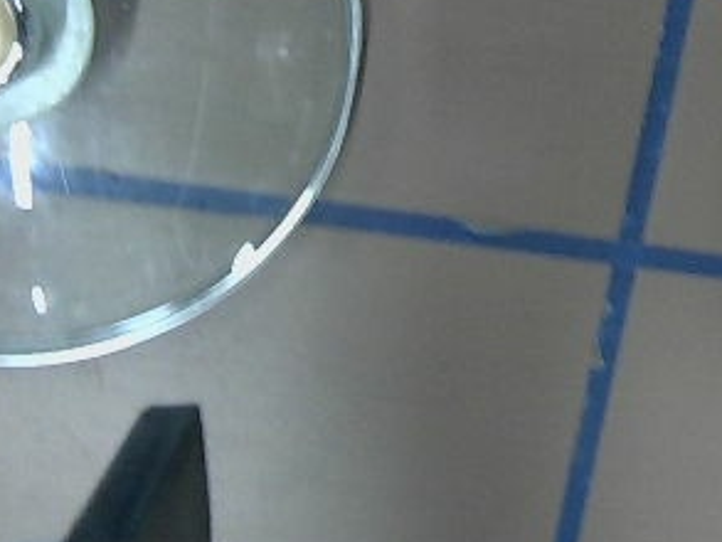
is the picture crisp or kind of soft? kind of soft and blurry
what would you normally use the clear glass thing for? it looks like a lid, normally used to cover a pot or pan while cooking.
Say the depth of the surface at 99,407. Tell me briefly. About 17.1 inches from the camera.
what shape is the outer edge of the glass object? its outer edge is curved, like part of a circle.
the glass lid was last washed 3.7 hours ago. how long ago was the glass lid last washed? it was last washed 3.7 hours ago.
